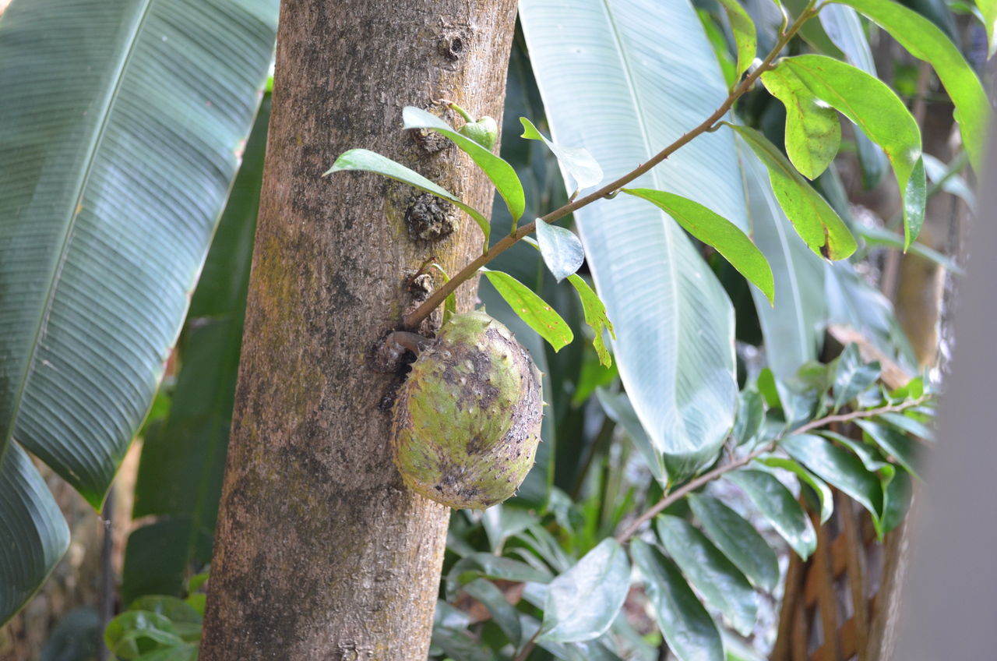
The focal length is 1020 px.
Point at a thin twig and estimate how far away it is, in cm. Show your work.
Location: (751, 457)
Edge pixels: (616, 535), (924, 397)
Span in the image = sqrt((924 - 616)^2 + (535 - 397)^2) = 338 px
Physical span ≈ 36.9 cm
Distance = focal length * physical span / span in the image = 1020 * 36.9 / 338 = 111.4 cm
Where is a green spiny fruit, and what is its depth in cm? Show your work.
Location: (467, 415)
Edge pixels: (452, 505), (486, 316)
Span in the image = sqrt((486 - 452)^2 + (505 - 316)^2) = 192 px
Physical span ≈ 13.6 cm
Distance = focal length * physical span / span in the image = 1020 * 13.6 / 192 = 72.2 cm
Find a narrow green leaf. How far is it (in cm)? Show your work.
Location: (872, 123)
Edge pixels: (819, 55), (922, 223)
Span in the image = sqrt((922 - 819)^2 + (223 - 55)^2) = 197 px
Physical span ≈ 14.6 cm
Distance = focal length * physical span / span in the image = 1020 * 14.6 / 197 = 75.6 cm
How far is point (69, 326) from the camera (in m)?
0.894
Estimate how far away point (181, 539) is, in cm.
133.9
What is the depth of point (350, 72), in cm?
76.4
